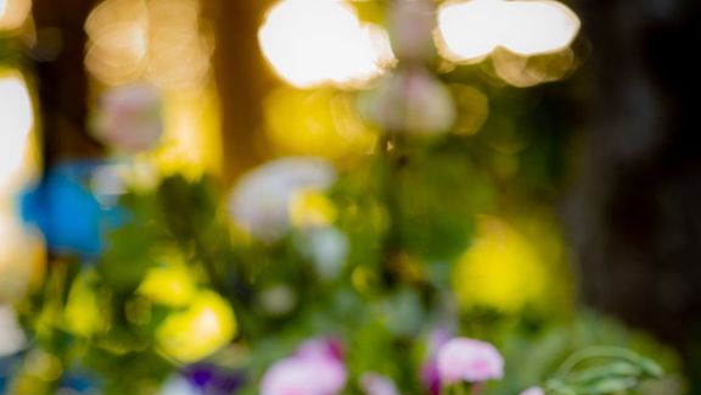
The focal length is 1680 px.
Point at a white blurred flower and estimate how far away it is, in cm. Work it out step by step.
Pixel: (275, 194)
Edges: (235, 222), (324, 160)
Size in pixels = √((324 − 235)² + (222 − 160)²) = 108 px
Real size ≈ 9.7 cm
Distance from the camera = focal length × real size ÷ size in pixels = 1680 × 9.7 ÷ 108 = 150.9 cm
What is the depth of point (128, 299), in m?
1.48
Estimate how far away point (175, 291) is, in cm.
152.3
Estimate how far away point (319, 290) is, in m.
1.50
